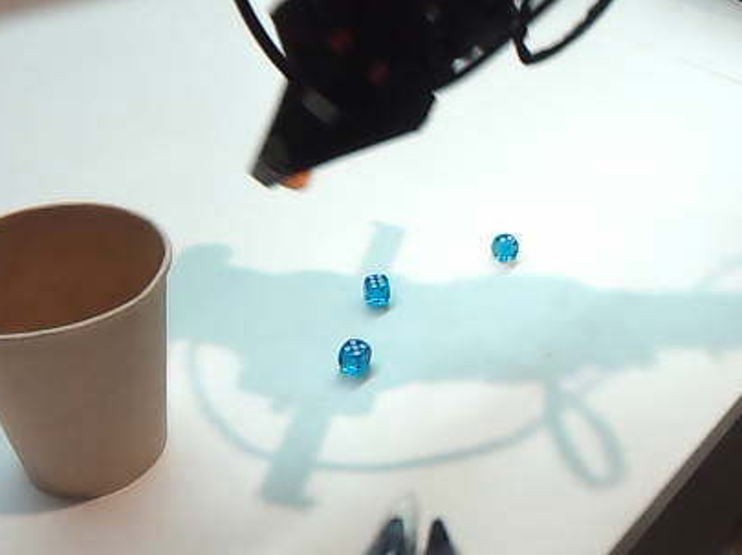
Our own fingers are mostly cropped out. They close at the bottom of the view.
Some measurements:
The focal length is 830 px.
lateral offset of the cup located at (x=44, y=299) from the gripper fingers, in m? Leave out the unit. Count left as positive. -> +0.162
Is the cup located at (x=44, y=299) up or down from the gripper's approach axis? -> down
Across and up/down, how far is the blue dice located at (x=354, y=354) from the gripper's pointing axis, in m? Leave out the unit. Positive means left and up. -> +0.056, -0.157
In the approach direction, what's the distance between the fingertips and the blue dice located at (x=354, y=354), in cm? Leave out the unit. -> 23.6
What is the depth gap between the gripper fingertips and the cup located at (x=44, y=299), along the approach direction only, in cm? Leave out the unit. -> 19.6
